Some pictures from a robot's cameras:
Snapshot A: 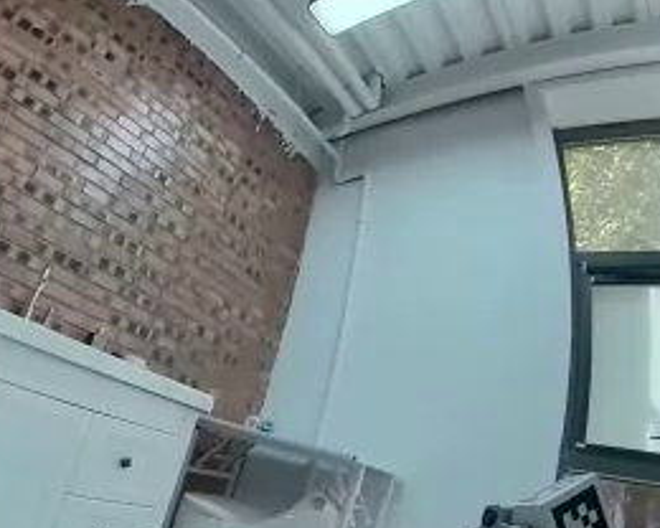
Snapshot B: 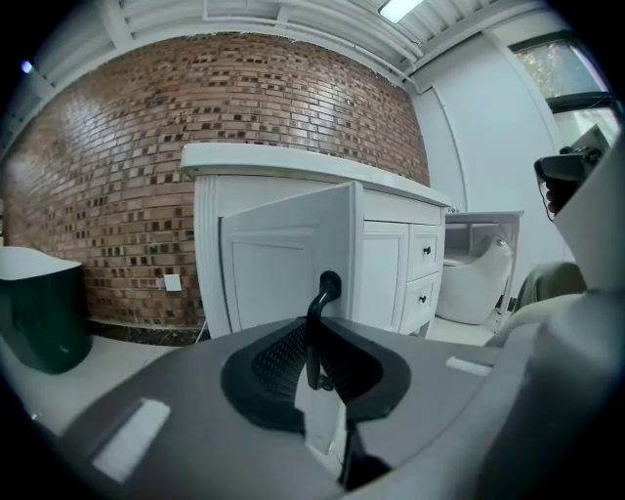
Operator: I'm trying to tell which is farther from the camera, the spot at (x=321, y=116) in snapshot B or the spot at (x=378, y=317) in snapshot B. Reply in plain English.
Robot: It's the spot at (x=321, y=116) in snapshot B.
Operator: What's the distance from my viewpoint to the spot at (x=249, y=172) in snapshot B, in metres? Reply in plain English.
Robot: Depth: 0.27 m.
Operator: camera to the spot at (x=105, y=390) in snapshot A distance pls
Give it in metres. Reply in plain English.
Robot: Estimated at 0.78 m.
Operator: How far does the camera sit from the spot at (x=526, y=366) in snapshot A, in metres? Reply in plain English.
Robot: The depth is 1.58 m.
